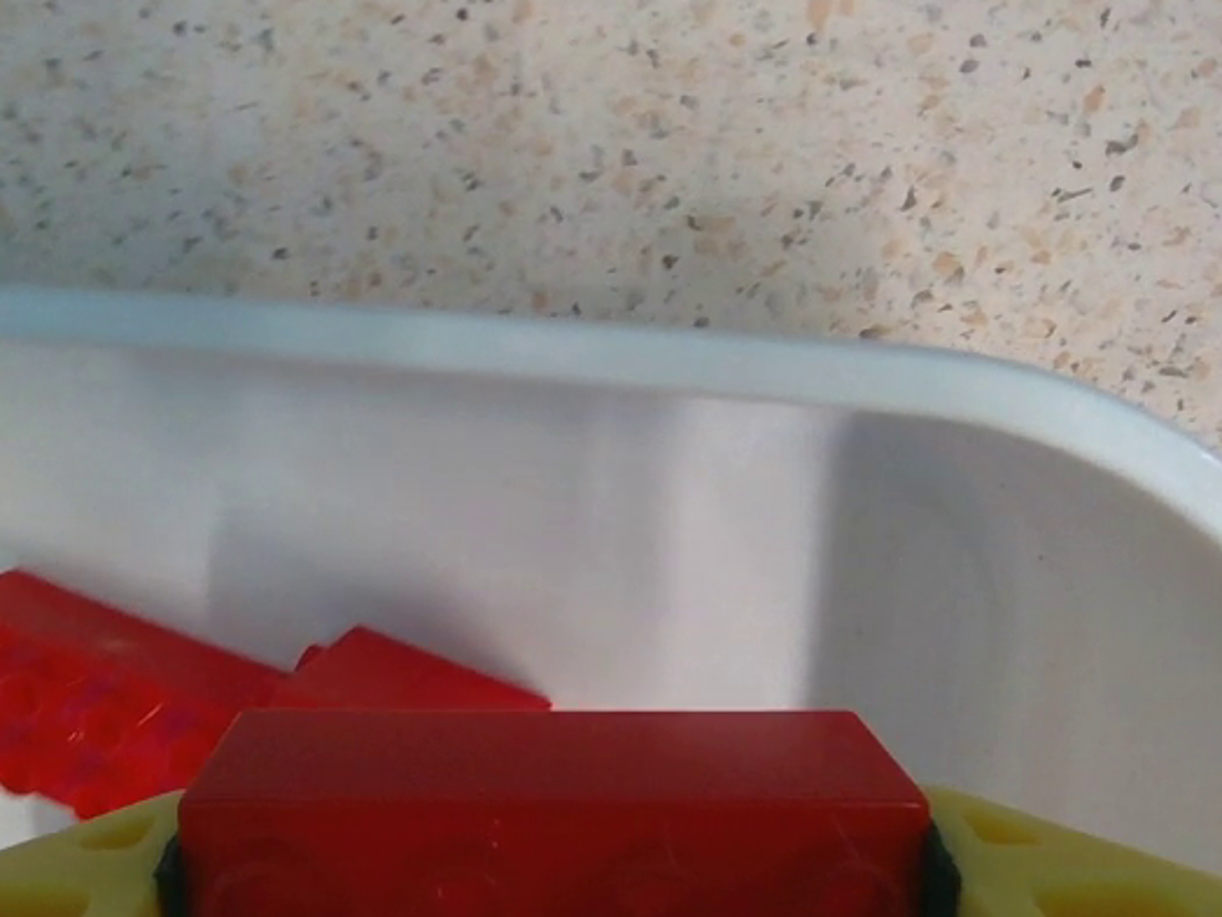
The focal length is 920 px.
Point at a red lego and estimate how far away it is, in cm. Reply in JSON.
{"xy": [481, 883], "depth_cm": 7.4}
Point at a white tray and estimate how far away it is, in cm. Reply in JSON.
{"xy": [964, 549], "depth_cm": 13.8}
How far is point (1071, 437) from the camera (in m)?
0.074
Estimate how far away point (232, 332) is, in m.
0.087
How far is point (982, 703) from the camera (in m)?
0.145
